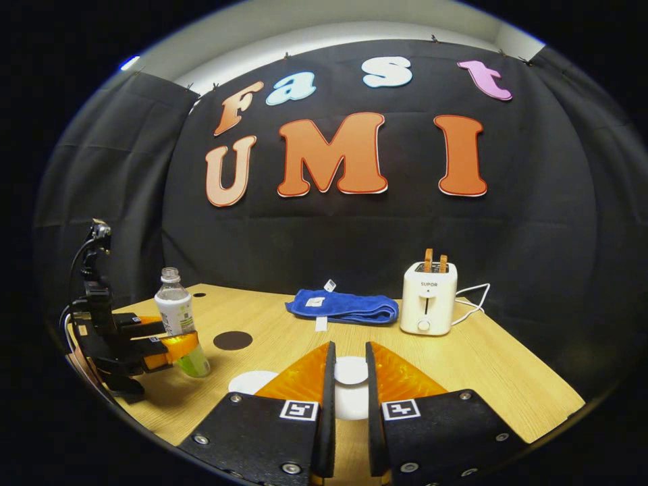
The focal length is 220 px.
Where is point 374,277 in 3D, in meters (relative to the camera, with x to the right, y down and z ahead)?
(0.163, 0.125, 0.672)

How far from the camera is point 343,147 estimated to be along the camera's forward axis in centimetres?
63.4

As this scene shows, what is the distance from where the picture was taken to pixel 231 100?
0.849 meters

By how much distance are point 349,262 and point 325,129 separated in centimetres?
52.4

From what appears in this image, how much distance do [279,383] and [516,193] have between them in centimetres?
72.7

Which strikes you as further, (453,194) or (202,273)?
(202,273)

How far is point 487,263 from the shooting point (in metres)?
0.519

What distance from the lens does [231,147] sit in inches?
32.41

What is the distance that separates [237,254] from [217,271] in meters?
0.163

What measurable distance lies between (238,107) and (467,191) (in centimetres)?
109.4

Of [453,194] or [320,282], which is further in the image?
[320,282]

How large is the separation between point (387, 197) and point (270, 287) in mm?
560

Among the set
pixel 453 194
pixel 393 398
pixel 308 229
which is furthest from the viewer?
pixel 308 229

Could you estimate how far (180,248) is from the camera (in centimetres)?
96.4

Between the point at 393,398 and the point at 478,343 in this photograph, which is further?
the point at 478,343

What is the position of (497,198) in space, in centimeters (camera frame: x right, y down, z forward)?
(49.7, -15.3, 46.8)

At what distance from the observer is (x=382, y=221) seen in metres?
0.631

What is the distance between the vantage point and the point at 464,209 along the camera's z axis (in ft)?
1.718

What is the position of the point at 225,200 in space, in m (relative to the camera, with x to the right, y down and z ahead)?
(-0.418, -0.201, 0.835)

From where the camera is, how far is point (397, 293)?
2.143 ft

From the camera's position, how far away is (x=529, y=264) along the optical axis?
430mm

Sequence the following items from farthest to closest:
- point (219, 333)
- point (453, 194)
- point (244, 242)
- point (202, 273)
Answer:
1. point (202, 273)
2. point (244, 242)
3. point (453, 194)
4. point (219, 333)

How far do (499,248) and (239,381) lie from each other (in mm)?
721
